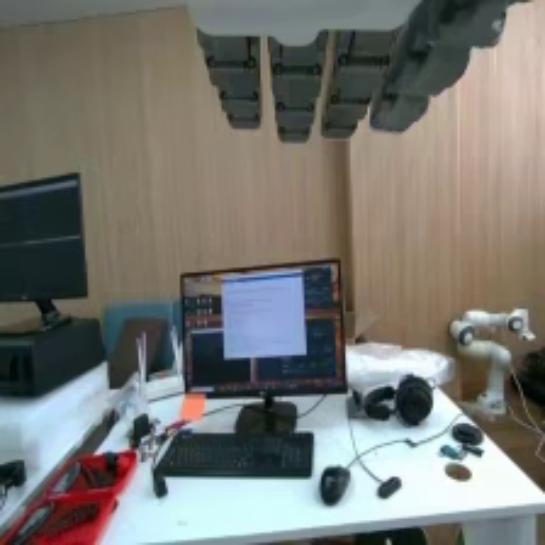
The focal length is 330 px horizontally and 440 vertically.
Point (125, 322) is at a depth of 98.1 inches.
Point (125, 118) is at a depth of 105.6 inches.
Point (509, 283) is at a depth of 101.3 inches.
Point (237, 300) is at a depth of 42.5 inches.
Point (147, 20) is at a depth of 103.7 inches.
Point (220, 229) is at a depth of 107.4 inches.
